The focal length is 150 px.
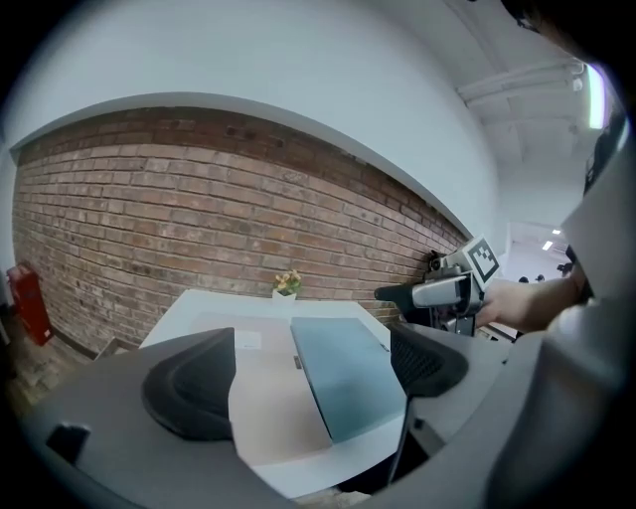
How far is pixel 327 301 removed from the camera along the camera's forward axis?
72.6 centimetres

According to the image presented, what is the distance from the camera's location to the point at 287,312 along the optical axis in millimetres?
553

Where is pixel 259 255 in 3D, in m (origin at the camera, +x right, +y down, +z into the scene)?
(-0.218, 0.006, 0.574)

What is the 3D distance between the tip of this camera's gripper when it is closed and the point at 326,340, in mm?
296

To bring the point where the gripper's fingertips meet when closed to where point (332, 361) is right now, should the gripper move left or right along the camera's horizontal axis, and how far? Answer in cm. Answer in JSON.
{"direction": "right", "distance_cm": 3.0}

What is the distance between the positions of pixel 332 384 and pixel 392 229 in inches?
30.96

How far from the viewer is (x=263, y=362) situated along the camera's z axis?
245mm

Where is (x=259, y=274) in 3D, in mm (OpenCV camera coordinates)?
(-225, 83, 589)

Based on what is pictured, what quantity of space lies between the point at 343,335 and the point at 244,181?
61.3cm

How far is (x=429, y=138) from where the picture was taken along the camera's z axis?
0.579m

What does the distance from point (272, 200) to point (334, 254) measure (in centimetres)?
35.8

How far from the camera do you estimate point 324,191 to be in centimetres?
60.8

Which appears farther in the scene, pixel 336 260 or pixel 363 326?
pixel 336 260

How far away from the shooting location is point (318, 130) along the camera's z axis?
449 mm

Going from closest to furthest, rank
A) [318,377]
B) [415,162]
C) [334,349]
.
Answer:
[318,377], [334,349], [415,162]

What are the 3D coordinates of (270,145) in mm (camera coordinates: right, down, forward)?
(-170, -421, 492)

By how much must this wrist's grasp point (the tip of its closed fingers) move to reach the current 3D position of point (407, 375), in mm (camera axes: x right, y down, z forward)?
(53, 26, -37)

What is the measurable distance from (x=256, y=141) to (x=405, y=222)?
876 mm

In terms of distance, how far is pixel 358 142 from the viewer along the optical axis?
46.5cm

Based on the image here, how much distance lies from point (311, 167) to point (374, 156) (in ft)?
0.862

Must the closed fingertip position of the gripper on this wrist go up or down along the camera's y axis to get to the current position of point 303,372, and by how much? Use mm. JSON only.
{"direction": "down", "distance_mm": 173}

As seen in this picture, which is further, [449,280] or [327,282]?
[327,282]

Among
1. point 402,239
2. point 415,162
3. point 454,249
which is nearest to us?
point 415,162

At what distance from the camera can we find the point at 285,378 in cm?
22.3

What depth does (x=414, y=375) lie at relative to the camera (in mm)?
66

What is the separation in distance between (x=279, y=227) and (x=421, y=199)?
35.99 inches

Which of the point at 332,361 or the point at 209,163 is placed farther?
the point at 209,163
